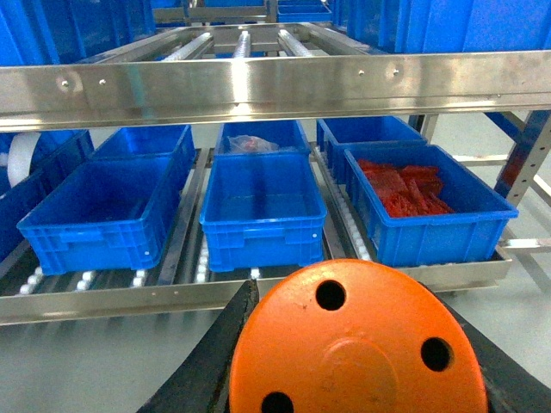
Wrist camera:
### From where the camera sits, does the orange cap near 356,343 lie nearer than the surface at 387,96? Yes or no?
yes

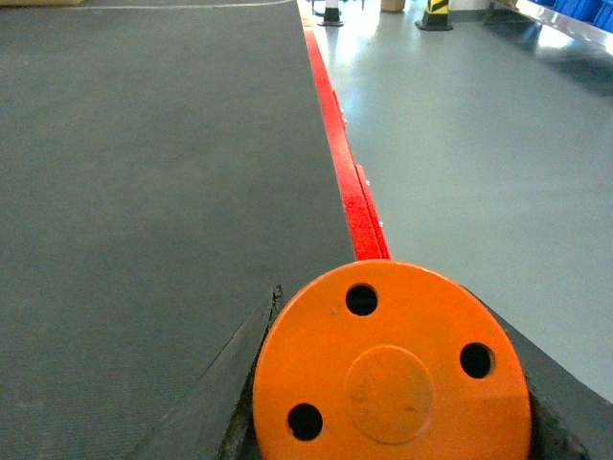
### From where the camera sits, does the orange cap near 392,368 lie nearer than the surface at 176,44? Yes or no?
yes

